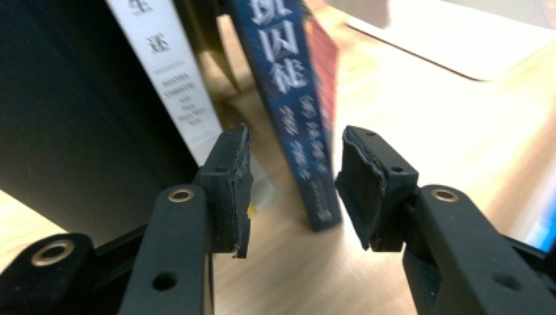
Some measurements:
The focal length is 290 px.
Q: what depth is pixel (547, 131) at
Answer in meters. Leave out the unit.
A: 0.16
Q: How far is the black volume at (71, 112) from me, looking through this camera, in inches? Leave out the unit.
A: 3
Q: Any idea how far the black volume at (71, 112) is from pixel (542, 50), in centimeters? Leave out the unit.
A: 28
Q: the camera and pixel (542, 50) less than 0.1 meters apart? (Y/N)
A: N
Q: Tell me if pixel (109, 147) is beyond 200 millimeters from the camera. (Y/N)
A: N
